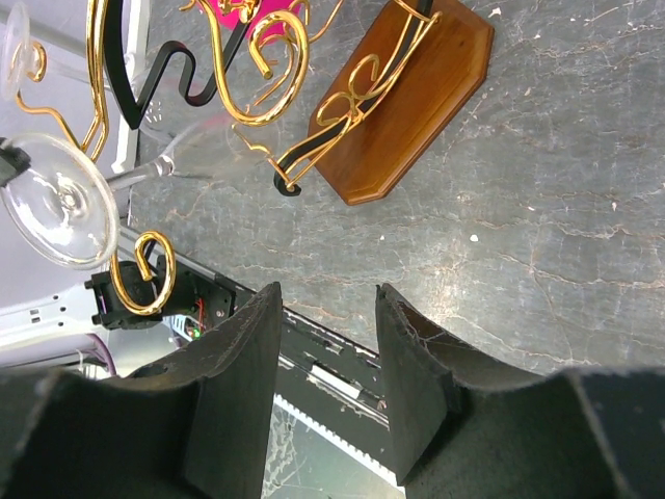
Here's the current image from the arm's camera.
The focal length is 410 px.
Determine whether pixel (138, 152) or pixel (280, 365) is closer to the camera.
Pixel (280, 365)
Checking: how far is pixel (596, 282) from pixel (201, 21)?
624 mm
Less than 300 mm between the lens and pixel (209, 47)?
No
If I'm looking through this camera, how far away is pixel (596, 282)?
320 mm
